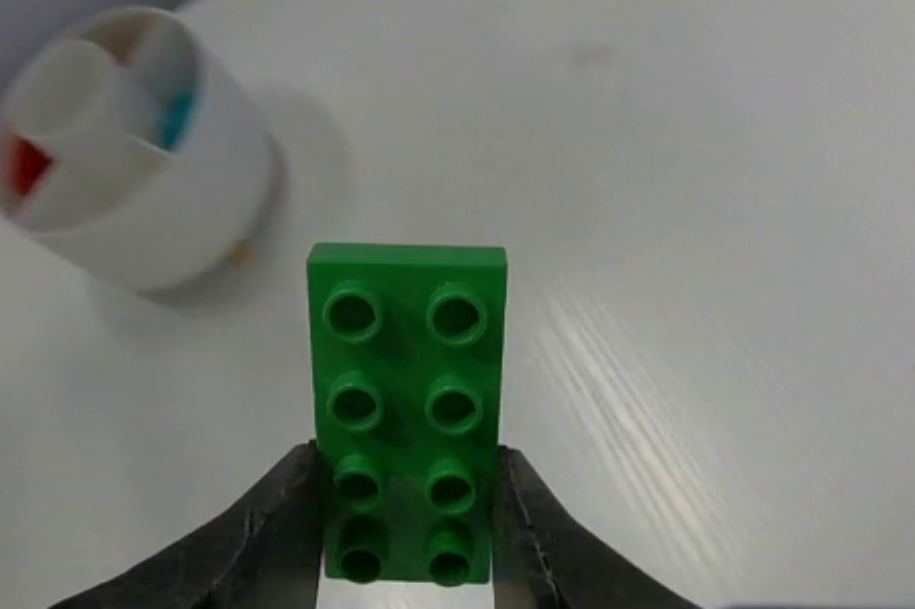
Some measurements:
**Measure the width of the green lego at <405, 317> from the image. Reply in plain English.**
Side to side, the width of the green lego at <405, 317> is about 3.1 centimeters.

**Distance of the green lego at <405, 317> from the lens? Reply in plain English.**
The estimated depth of the green lego at <405, 317> from the camera is 12.8 centimeters.

